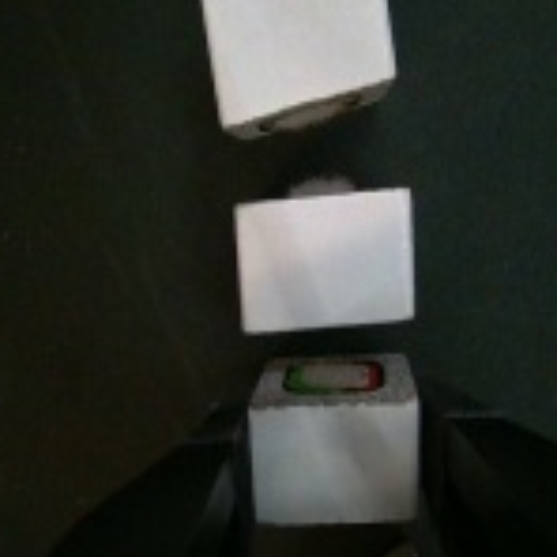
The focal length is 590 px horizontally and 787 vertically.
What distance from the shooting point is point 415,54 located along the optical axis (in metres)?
0.158

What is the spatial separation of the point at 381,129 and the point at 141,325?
0.254 ft

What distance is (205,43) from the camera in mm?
162

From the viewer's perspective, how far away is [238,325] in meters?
0.165

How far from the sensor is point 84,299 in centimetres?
16.8

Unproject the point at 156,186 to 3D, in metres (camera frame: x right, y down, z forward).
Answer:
(-0.033, -0.019, 0.165)

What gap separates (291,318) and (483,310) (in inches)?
2.45

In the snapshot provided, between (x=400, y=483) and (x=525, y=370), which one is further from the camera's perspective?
(x=525, y=370)

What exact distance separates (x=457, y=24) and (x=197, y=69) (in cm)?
6.9

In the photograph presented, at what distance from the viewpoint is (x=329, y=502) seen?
0.121 m

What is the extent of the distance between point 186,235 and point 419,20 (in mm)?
76

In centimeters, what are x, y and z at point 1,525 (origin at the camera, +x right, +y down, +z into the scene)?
(-8.1, 5.4, 17.3)

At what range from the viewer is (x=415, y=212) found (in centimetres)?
16.0

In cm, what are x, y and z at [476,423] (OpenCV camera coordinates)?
(3.8, 2.1, 10.9)

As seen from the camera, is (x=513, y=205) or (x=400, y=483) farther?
(x=513, y=205)

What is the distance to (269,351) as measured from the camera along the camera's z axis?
16.5 centimetres

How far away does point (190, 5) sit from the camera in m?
0.162

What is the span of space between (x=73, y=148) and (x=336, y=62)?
8.0 centimetres

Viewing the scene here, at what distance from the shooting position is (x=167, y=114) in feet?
0.538

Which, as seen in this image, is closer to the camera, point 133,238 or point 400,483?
point 400,483

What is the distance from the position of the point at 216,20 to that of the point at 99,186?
5.8 cm
